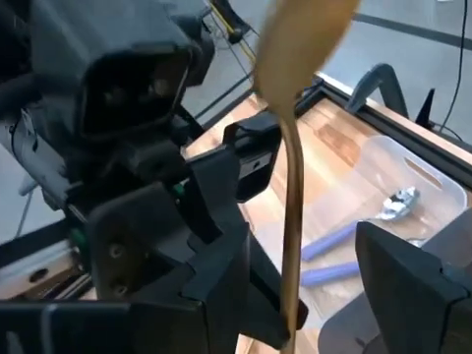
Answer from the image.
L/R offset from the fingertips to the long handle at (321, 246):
4.3 cm to the right.
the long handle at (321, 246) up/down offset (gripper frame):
16.7 cm down.
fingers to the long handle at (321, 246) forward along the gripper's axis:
25.2 cm.
